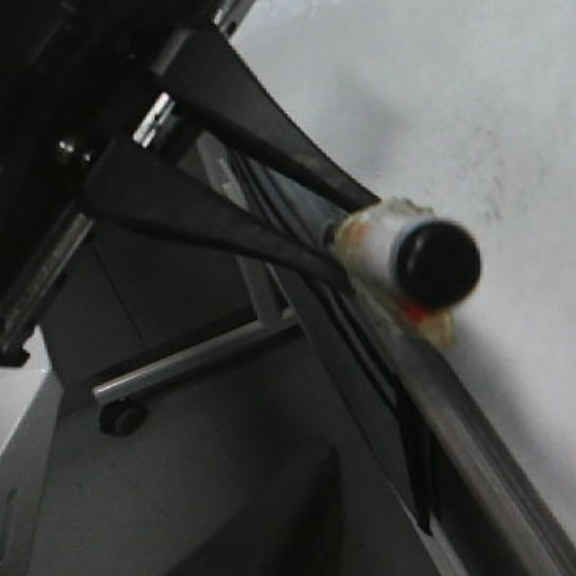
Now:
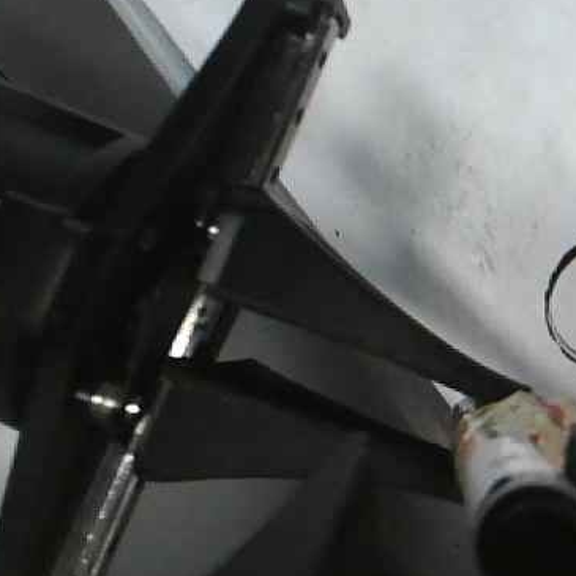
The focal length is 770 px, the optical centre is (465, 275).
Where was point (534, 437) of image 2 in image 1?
moved
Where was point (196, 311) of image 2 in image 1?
moved
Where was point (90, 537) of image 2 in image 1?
moved
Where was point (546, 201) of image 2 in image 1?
[556, 151]
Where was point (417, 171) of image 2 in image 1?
[440, 139]
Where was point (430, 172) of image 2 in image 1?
[452, 139]
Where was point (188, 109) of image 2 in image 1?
moved
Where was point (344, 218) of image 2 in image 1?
hidden
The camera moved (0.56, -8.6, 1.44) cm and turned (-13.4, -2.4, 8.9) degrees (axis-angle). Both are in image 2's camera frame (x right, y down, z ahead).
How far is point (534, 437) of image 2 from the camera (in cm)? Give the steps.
Same point in image 1: it moved, so can't triangulate
Estimated depth ≈ 13.3 cm
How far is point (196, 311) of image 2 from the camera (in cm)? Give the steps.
Same point in image 1: it moved, so can't triangulate
Estimated depth ≈ 15.9 cm
